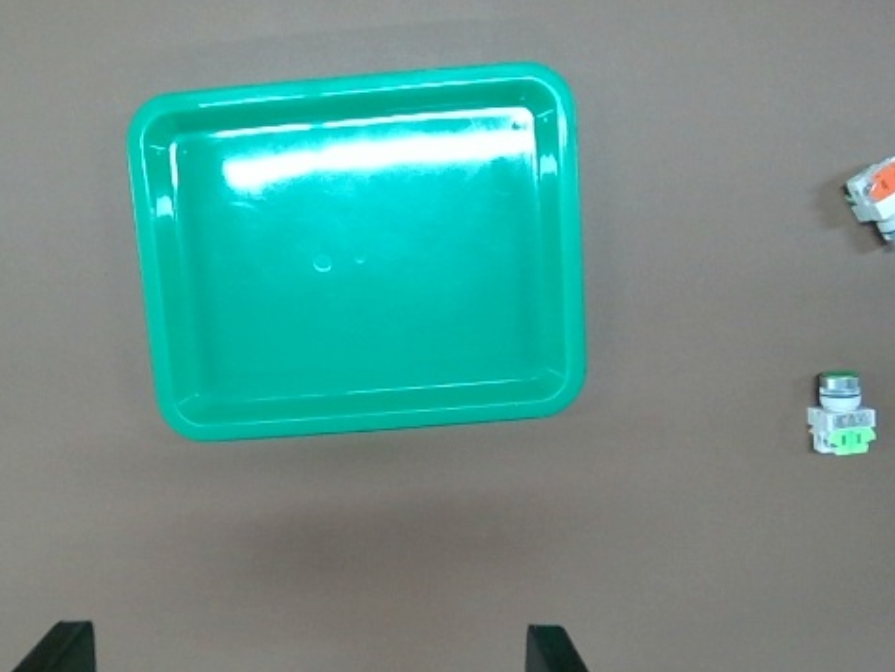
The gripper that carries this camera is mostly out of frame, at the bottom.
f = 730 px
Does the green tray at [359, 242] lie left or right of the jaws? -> Right.
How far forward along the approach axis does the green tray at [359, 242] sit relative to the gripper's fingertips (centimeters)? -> Around 42.0 centimeters.
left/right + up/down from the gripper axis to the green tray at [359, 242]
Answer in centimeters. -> Right: 1.0 centimeters / up: 12.1 centimeters.
